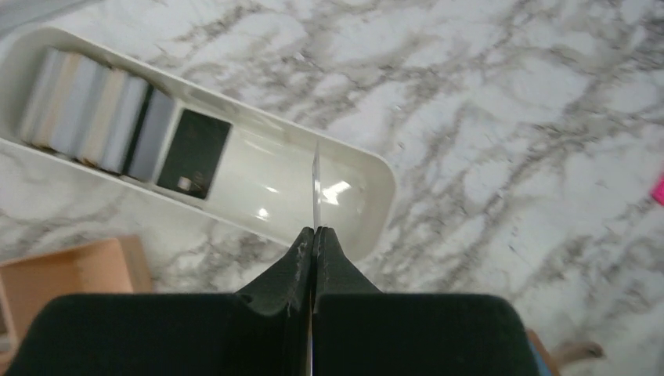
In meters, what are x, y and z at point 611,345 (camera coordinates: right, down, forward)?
(0.333, 0.184, 0.404)

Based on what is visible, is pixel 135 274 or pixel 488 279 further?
pixel 488 279

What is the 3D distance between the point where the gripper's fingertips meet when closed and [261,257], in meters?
0.223

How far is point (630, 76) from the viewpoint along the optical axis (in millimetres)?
438

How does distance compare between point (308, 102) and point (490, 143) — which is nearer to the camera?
point (308, 102)

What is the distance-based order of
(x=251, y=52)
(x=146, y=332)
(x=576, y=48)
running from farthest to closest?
(x=576, y=48) → (x=251, y=52) → (x=146, y=332)

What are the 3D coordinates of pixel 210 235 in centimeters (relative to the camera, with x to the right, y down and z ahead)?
(-12.9, 4.5, 34.9)

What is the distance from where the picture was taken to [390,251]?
0.375 metres

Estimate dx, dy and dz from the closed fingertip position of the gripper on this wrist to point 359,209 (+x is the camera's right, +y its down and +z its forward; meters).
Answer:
(0.033, 0.000, 0.224)

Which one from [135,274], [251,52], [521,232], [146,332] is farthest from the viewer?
[521,232]

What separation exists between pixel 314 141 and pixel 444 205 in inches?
6.58

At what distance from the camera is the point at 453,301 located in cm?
3.4

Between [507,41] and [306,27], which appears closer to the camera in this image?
[306,27]

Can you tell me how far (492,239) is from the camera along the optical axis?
0.393 metres

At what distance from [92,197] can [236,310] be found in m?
0.382

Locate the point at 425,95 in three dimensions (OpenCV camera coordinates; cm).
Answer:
(10.5, -11.2, 39.5)

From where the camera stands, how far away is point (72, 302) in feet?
0.110

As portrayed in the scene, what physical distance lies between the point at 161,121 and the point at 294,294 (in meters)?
0.316

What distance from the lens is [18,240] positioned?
0.324 meters

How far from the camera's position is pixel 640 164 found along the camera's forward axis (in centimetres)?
43.0

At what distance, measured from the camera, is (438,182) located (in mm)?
389

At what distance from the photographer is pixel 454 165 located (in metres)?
0.393

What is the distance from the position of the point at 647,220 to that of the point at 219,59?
55.4 centimetres

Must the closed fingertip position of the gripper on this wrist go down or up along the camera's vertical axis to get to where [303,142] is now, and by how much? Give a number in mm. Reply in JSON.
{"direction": "up", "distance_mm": 70}

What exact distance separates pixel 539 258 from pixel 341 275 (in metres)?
0.396

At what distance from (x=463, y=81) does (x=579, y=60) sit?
0.165m

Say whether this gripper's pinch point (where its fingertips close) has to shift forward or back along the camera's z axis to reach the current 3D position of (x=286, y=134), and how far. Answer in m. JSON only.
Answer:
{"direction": "forward", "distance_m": 0.198}
